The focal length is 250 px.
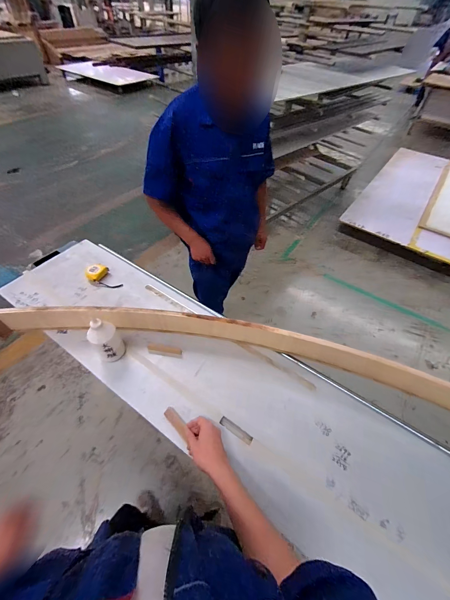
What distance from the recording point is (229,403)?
685 millimetres

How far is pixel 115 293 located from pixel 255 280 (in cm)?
136.4

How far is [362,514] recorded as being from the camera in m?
0.545

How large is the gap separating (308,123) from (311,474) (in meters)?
2.747

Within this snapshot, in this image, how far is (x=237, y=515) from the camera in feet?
1.478

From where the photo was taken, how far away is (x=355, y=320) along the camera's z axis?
198.4 cm

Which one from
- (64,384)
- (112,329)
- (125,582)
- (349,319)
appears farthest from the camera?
(349,319)

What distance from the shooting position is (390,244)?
7.886 feet

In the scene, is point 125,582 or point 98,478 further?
point 98,478

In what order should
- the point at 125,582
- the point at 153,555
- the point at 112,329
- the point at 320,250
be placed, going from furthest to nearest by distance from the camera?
the point at 320,250 > the point at 112,329 > the point at 153,555 > the point at 125,582

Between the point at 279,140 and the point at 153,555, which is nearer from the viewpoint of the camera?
the point at 153,555

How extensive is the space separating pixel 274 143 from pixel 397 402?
246.6cm

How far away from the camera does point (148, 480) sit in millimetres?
1272

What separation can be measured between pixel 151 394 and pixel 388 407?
5.648 ft

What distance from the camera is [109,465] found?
4.288ft

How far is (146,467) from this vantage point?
4.276 ft

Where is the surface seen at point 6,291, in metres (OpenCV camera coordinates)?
(-0.744, -0.028, 0.864)

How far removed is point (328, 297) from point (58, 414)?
200.1cm

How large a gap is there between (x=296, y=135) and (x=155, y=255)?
1777 millimetres

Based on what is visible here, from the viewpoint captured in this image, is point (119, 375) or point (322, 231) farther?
point (322, 231)

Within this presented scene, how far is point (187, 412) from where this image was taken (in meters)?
0.662

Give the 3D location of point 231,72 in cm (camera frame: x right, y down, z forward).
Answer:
(2.2, -74.4, 82.8)

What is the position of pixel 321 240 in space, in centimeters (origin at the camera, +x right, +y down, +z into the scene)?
(92.2, -57.0, 241.3)
